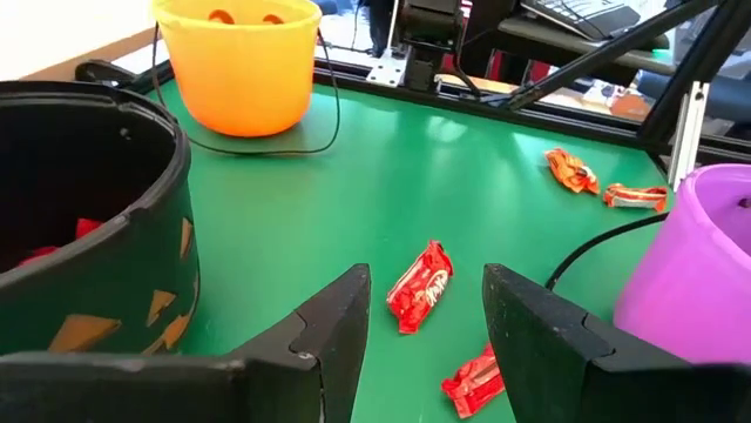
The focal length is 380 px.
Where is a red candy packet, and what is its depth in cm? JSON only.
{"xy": [413, 297], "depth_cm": 28.8}
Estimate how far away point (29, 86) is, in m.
0.23
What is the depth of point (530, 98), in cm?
56.8
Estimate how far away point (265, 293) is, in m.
0.29
